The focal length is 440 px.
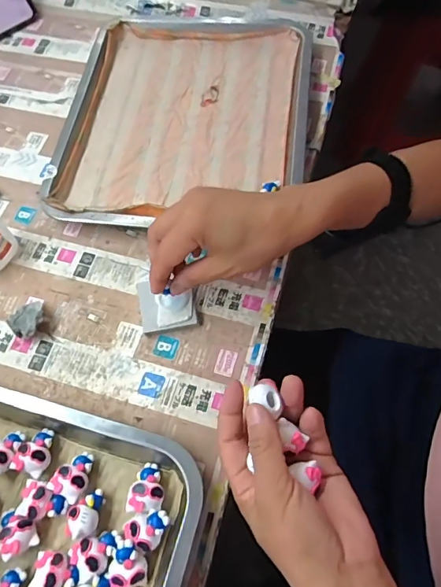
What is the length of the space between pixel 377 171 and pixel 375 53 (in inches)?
40.83

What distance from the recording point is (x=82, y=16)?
580 mm

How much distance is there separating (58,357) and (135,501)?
0.470 feet

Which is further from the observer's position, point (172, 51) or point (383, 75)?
point (383, 75)

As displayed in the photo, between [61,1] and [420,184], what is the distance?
0.531 meters

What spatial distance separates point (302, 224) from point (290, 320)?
829 mm

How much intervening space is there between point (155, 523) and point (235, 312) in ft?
0.597

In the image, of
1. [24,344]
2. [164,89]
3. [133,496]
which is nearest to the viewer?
[133,496]

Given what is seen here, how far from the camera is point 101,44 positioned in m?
0.536

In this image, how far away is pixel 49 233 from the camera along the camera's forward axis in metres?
0.451

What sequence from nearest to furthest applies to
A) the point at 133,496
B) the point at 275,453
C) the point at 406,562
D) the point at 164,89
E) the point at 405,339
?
1. the point at 275,453
2. the point at 133,496
3. the point at 406,562
4. the point at 164,89
5. the point at 405,339

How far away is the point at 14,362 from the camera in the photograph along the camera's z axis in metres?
0.391

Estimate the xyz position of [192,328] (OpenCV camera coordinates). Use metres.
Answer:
(-0.025, 0.032, 0.400)

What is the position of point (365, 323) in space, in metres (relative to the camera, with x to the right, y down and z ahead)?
(0.371, 0.075, 1.130)

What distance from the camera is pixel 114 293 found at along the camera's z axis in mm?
418

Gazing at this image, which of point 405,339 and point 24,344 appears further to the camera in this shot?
point 405,339

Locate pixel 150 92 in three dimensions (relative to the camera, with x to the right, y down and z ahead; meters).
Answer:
(-0.083, -0.239, 0.526)

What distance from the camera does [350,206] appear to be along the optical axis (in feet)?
1.144

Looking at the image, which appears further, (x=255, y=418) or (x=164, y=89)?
(x=164, y=89)

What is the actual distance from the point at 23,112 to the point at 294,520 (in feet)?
1.685

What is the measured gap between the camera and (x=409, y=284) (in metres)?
1.151

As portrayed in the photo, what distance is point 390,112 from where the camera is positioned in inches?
55.88

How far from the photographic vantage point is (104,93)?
0.524m
